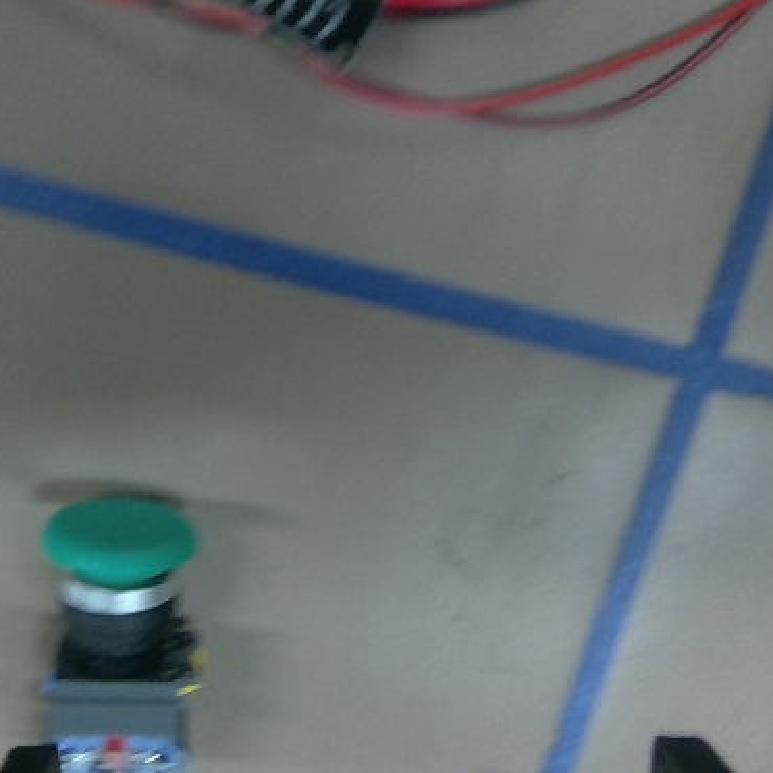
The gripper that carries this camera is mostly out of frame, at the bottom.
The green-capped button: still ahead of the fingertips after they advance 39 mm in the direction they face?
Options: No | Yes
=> Yes
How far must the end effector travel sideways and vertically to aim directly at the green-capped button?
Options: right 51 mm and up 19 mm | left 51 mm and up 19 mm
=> left 51 mm and up 19 mm
